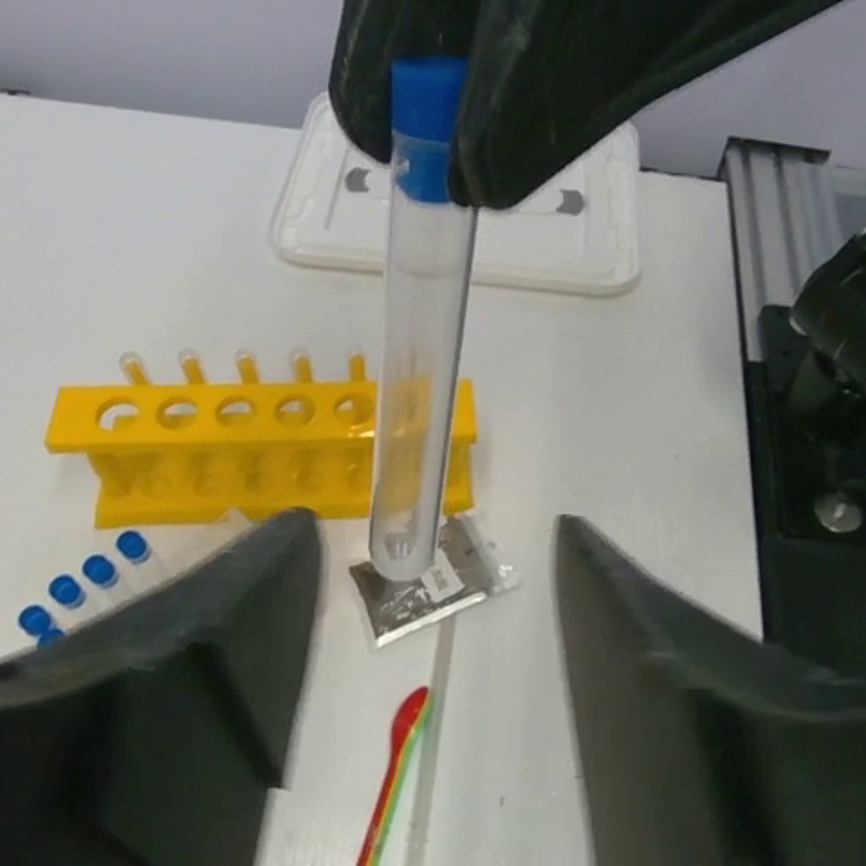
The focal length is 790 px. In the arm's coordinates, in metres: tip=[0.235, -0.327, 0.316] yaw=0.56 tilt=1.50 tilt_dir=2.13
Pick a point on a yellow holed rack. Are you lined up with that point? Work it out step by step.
Yellow holed rack: at (253, 446)
Going straight down, the gripper lands at: (433, 528)
Gap right in the image ~ -0.102 m
Gap up in the image ~ 0.164 m
Image right, in the arm's axes = (cos(yaw), sin(yaw)) = (cos(0.56), sin(0.56)) = (0.847, 0.531)
Image up, in the arm's axes = (-sin(yaw), cos(yaw)) = (-0.531, 0.847)
Move = gap right * image right + gap up * image up = -0.102 * (0.847, 0.531) + 0.164 * (-0.531, 0.847) = (-0.173, 0.085) m
New position = tip + move = (0.235, -0.327) + (-0.173, 0.085) = (0.062, -0.242) m
Distance to move = sqrt((-0.173)**2 + 0.085**2) = 0.193 m
Lined up (within 0.02 m)? 0.193 >= 0.02, so no
